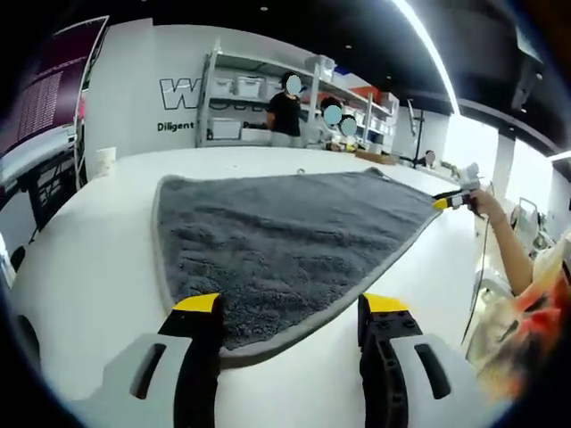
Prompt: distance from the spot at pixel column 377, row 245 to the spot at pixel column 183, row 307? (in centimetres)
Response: About 20.4 cm

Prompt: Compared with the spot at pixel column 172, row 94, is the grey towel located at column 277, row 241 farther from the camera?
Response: No

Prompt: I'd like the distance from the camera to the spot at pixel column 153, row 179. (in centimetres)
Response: About 35.7 cm

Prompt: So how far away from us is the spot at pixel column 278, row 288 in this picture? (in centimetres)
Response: About 13.9 cm

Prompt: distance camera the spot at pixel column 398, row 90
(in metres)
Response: About 3.662 m

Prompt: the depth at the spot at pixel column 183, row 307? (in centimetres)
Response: About 8.6 cm

